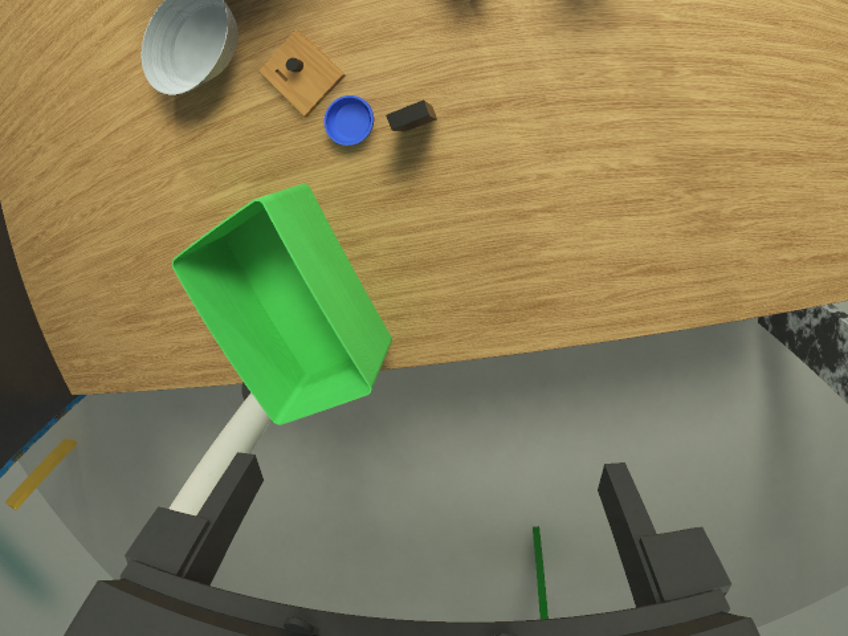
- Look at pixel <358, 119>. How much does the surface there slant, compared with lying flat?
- 0°.
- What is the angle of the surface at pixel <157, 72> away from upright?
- 19°.
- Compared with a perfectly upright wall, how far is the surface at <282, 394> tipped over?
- 0°.
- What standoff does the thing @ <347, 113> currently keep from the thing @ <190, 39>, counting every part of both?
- 6 inches.
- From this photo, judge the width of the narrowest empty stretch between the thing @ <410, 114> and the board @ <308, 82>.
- 3 inches.
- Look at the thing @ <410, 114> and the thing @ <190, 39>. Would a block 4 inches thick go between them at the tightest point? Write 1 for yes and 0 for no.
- 1
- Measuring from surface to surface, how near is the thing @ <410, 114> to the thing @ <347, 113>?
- 1 inch.
